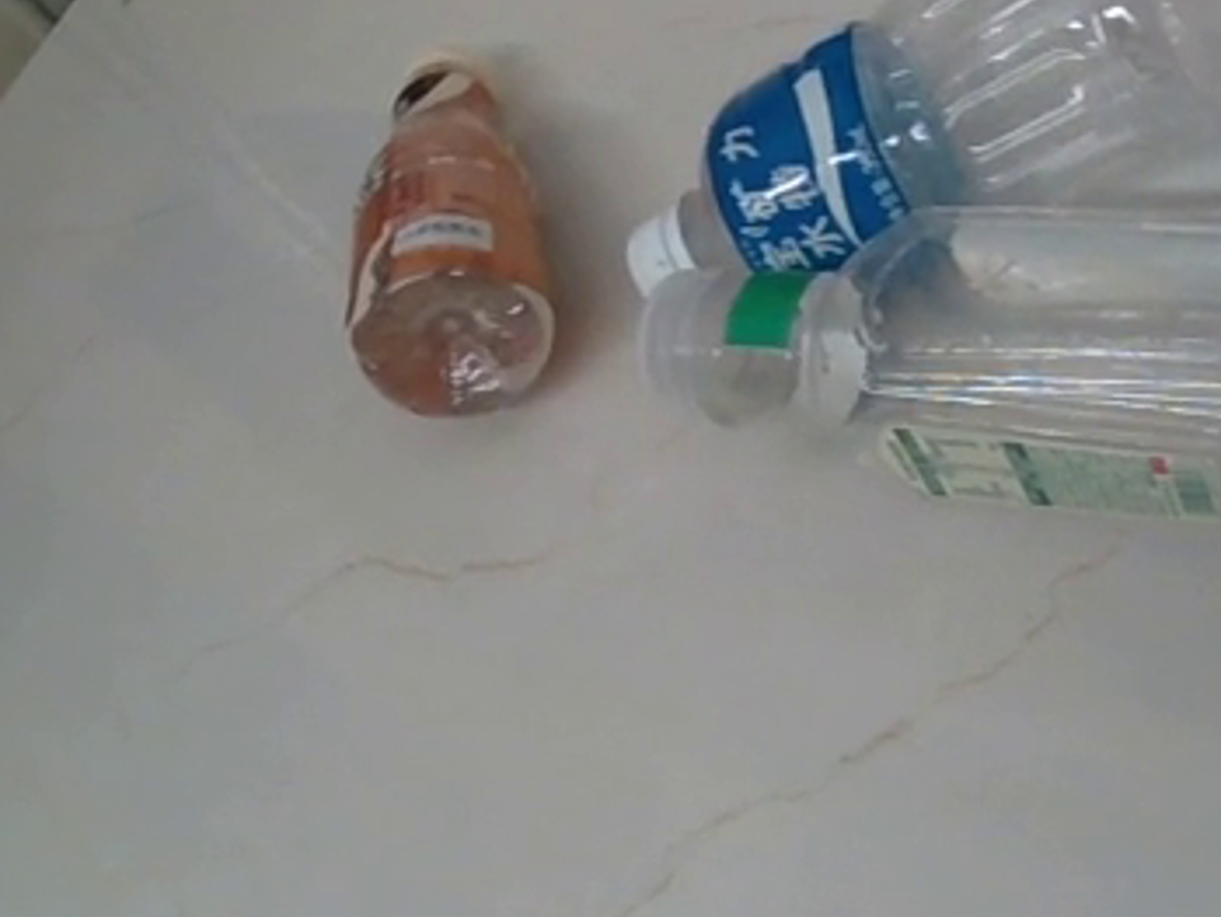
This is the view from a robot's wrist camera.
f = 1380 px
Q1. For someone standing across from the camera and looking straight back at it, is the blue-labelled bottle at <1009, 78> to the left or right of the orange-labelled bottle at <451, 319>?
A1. left

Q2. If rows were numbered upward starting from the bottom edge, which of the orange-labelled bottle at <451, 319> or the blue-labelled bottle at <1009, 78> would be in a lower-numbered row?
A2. the orange-labelled bottle

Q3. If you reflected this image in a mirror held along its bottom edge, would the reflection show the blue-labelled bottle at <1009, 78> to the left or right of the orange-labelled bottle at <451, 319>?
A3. right

